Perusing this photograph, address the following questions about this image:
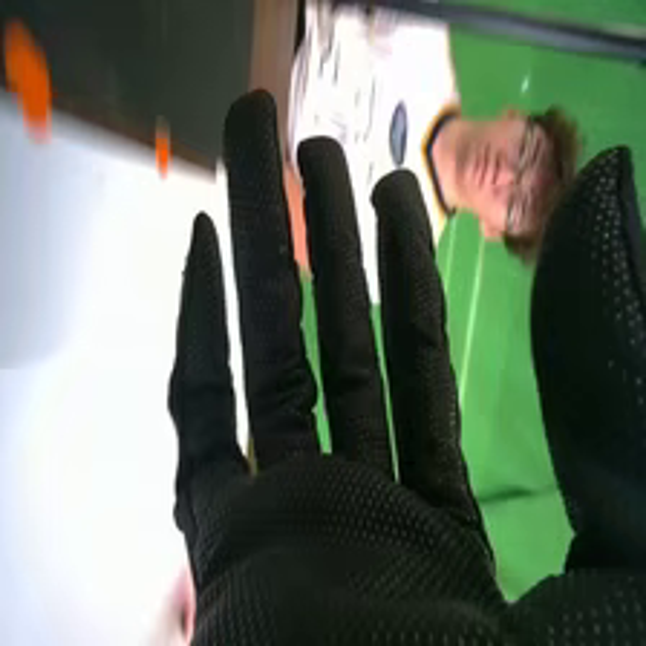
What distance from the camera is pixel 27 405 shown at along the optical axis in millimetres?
145

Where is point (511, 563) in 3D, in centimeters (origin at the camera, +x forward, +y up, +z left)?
(111.2, -47.1, -63.8)

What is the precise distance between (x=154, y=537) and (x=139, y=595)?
0.02 metres

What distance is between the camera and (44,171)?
0.14 metres

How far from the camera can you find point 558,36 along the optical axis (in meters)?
0.37

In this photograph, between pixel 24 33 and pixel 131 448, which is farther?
pixel 131 448

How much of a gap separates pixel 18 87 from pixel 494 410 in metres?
1.19

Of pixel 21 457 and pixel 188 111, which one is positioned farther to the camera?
pixel 188 111

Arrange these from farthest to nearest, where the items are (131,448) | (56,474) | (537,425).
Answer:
1. (537,425)
2. (131,448)
3. (56,474)

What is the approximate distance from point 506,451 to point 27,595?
3.942 feet

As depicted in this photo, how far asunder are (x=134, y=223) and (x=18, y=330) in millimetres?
66

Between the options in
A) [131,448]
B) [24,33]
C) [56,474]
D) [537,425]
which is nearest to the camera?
[24,33]

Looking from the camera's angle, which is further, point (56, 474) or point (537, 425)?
point (537, 425)

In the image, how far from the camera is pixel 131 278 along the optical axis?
0.635 ft

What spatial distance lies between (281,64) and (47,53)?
10.68 inches

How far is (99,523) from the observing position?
0.627 feet

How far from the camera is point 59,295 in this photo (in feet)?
0.50

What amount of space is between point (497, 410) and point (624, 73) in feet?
2.08

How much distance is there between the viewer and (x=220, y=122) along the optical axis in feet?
0.87

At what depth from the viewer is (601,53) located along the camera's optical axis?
37.0 centimetres

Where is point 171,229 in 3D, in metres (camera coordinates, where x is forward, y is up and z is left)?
(0.223, 0.035, 0.106)

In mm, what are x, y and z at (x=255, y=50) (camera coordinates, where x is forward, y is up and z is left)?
(309, 145, 68)

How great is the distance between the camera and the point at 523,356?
1062 millimetres
